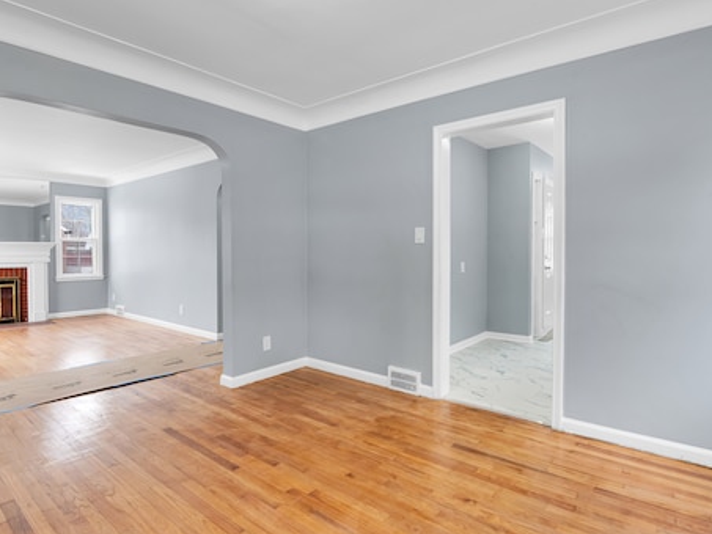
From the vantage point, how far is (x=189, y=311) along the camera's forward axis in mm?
6123

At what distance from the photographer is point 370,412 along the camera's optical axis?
3.16m

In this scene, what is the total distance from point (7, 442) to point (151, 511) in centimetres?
145

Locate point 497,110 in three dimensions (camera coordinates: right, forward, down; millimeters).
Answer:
(1065, 3046, -1189)

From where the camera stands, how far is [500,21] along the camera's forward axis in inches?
98.5

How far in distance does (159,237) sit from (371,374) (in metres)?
4.66

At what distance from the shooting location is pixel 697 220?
7.83 feet

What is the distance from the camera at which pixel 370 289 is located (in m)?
3.85

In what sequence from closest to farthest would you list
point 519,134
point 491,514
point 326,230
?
point 491,514 < point 326,230 < point 519,134

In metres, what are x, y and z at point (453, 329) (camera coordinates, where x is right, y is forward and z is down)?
(1.18, 4.99, 0.75)

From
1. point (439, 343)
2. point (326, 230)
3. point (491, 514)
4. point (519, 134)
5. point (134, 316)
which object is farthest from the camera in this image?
point (134, 316)

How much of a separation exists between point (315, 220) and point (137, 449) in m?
2.57

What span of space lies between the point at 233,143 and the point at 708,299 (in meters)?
3.60

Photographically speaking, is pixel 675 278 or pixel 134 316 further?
pixel 134 316

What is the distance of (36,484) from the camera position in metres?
2.13

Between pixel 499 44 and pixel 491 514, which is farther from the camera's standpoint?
pixel 499 44

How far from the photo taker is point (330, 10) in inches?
92.0

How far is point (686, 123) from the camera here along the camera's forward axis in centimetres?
239

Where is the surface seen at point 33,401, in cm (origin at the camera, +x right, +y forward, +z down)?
(-268, 326, 111)

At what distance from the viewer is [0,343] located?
532cm

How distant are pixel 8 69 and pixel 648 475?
4414 mm

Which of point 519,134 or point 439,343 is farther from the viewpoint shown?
point 519,134

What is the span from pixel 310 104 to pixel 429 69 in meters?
1.26
